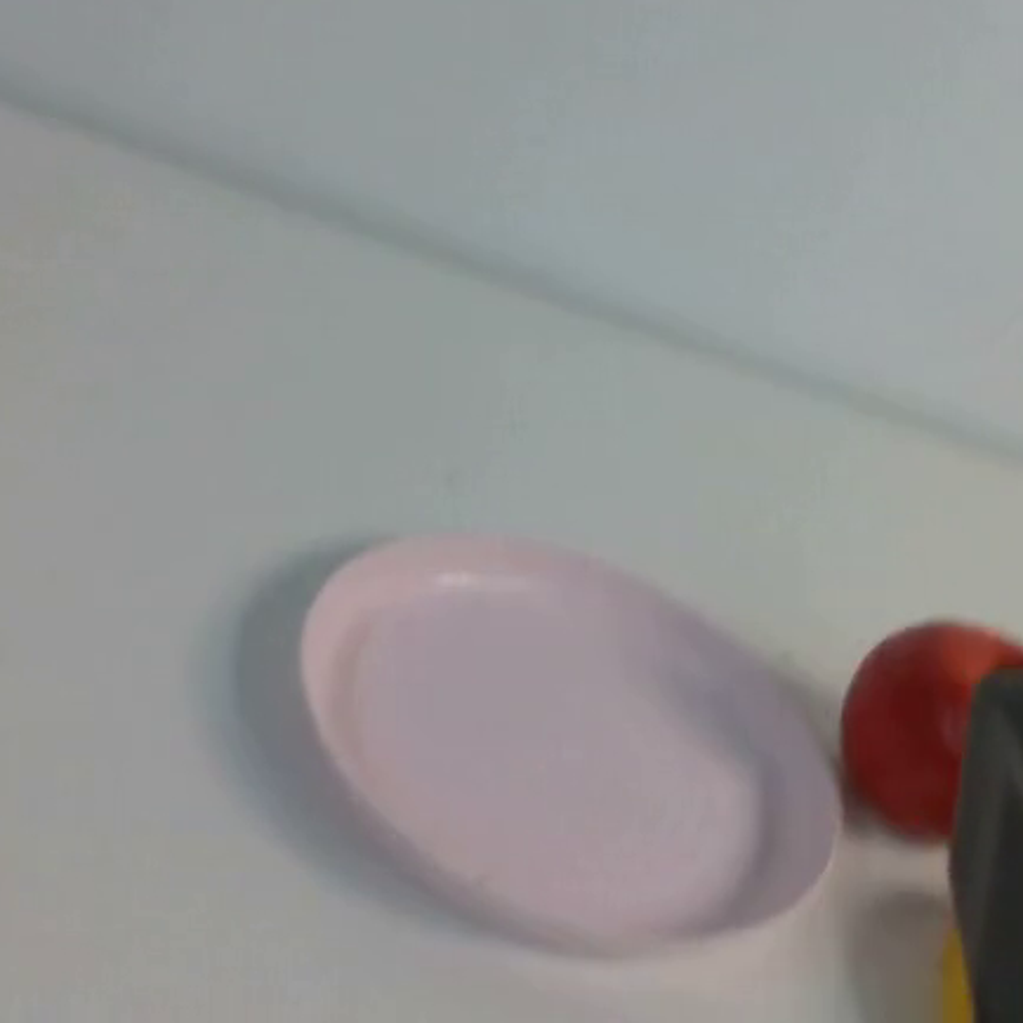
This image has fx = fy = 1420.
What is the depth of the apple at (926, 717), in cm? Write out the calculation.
True span ≈ 8.2 cm
Edge pixels: (862, 812), (988, 627)
Span in pixels = sqrt((988 - 862)^2 + (812 - 627)^2) = 224 px
Depth = focal length * true span / span in pixels = 1420 * 8.2 / 224 = 52.0 cm
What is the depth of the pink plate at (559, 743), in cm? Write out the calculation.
True span ≈ 18.5 cm
Edge pixels: (311, 603), (805, 894)
Span in pixels = sqrt((805 - 311)^2 + (894 - 603)^2) = 573 px
Depth = focal length * true span / span in pixels = 1420 * 18.5 / 573 = 45.8 cm
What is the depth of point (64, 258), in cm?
63.9
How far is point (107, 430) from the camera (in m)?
0.542
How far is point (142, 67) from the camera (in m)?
0.712
